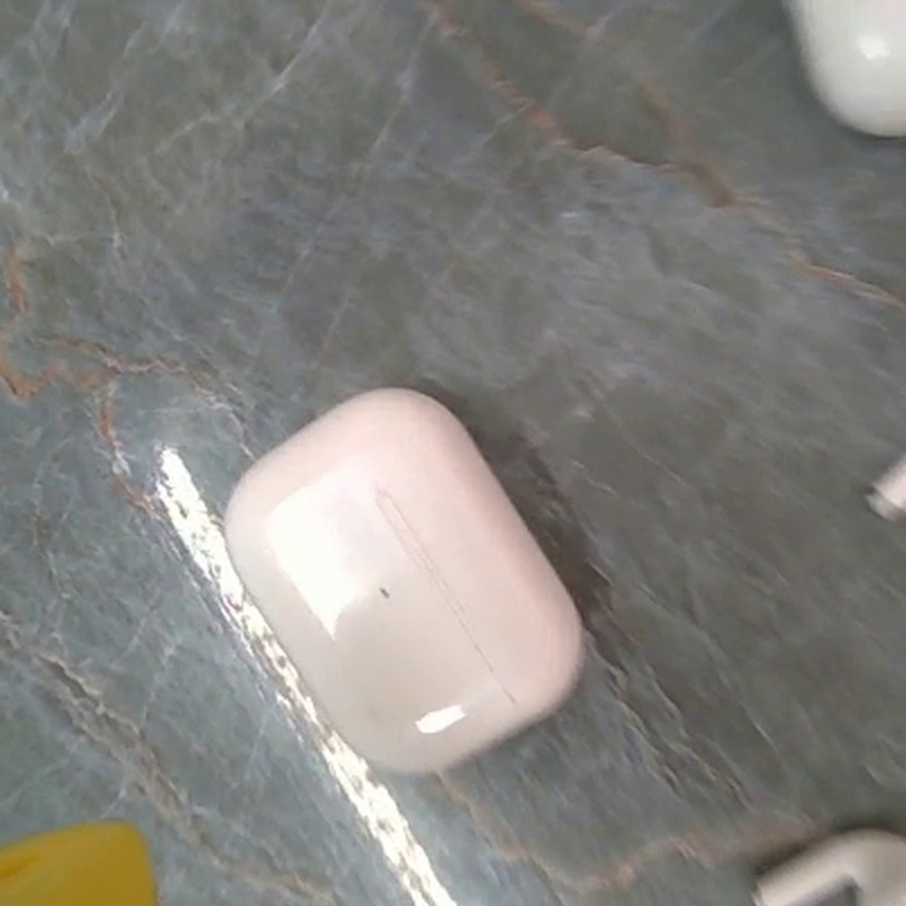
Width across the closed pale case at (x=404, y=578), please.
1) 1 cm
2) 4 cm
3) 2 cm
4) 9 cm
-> 2
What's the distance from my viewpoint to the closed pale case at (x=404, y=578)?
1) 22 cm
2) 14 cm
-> 2
